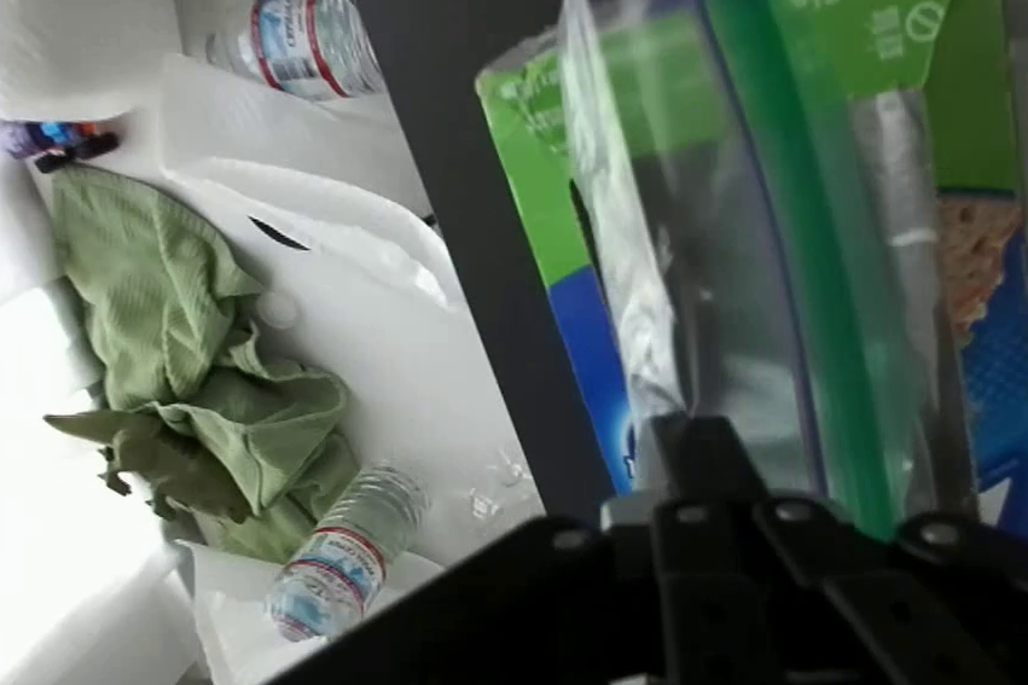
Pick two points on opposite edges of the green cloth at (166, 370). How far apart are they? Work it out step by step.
Actual size ≈ 17.5 cm
Edge pixels: (93, 442), (258, 282)
Size in the image = √((258 − 93)² + (442 − 282)²) = 230 px
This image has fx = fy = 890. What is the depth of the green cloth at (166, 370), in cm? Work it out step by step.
Depth = focal length × actual size ÷ size in the image = 890 × 17.5 ÷ 230 = 67.7 cm
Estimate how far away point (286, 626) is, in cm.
54.0
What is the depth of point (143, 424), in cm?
65.3
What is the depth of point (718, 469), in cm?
14.4
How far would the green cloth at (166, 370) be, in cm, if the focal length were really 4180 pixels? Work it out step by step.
Depth = focal length × actual size ÷ size in the image = 4180 × 17.5 ÷ 230 = 318.0 cm
